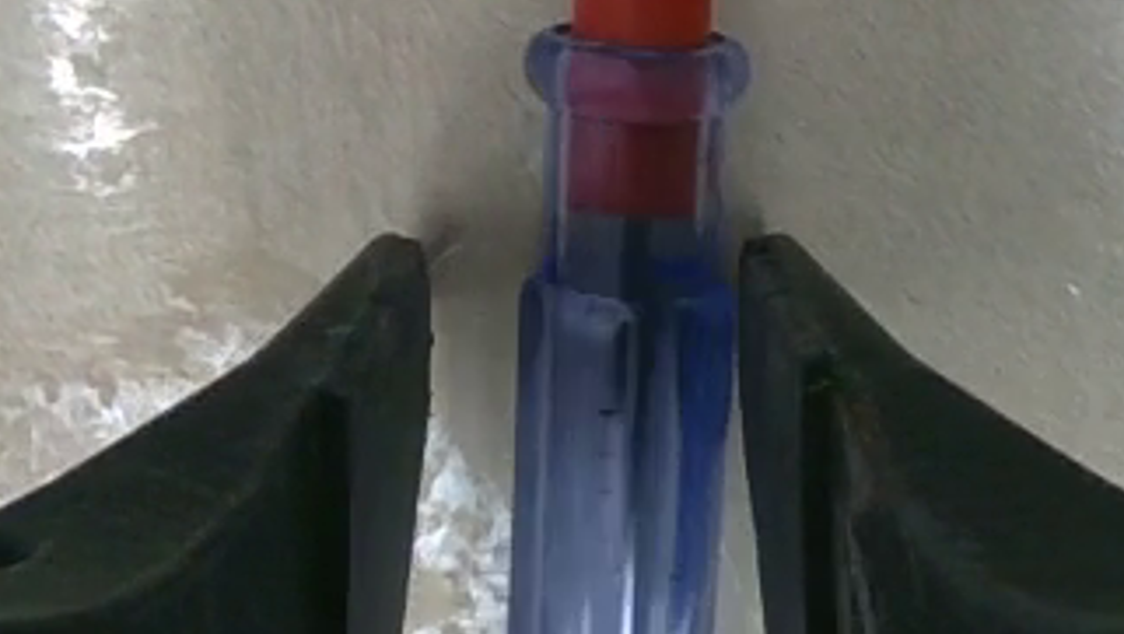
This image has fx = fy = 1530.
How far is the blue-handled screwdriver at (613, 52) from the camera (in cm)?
13.6
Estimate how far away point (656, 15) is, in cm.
13.3
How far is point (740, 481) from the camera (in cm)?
15.7
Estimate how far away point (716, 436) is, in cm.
14.5
